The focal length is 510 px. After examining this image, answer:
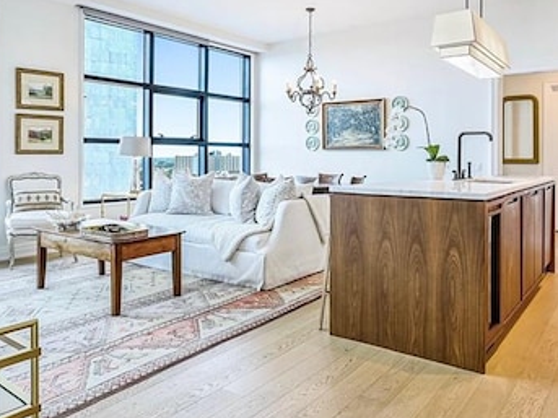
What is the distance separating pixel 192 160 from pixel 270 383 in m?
5.44

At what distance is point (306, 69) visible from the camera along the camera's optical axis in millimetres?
6330

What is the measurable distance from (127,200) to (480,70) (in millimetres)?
4328

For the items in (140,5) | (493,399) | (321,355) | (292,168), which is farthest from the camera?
(292,168)

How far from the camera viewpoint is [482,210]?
8.09 ft

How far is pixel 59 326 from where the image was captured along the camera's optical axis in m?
3.25

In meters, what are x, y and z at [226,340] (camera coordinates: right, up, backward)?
(-0.29, -0.73, -2.98)

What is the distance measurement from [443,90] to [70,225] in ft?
15.6

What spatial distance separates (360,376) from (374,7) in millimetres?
5024

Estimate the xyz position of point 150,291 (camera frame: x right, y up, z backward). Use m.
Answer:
(-0.98, -0.62, -4.00)

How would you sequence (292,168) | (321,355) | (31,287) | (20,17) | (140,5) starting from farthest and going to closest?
(292,168) > (140,5) > (20,17) > (31,287) > (321,355)

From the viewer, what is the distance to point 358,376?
8.26 feet

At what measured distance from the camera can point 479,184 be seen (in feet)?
10.8

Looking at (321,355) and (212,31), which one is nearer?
(321,355)

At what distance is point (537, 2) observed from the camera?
544cm

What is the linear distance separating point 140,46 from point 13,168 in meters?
2.32

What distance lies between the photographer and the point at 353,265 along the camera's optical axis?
9.65ft

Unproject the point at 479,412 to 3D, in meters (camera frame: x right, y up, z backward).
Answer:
(0.83, -0.83, -2.17)

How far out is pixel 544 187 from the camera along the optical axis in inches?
152

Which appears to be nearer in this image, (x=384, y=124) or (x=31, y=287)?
(x=31, y=287)

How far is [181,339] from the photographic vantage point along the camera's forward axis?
3002mm

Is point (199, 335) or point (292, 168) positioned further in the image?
point (292, 168)

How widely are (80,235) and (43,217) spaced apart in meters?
1.35
